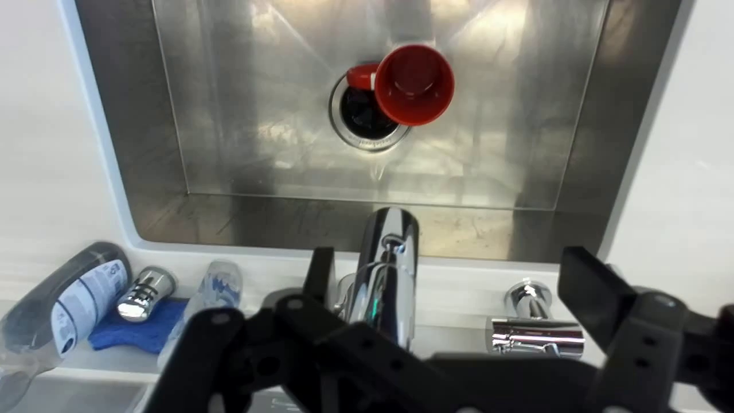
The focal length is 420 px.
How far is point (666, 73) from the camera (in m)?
0.403
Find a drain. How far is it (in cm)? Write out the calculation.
Location: (368, 129)
Edges: (333, 91), (389, 147)
Apparent span = √((389 − 333)² + (147 − 91)²) = 79 px
True span ≈ 11.3 cm
Depth = focal length × true span ÷ apparent span = 420 × 11.3 ÷ 79 = 60.1 cm
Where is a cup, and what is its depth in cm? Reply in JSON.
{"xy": [409, 79], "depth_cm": 54.7}
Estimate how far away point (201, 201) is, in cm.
63.5
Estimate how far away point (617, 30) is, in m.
0.495
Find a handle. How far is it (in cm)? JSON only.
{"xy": [360, 75], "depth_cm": 47.9}
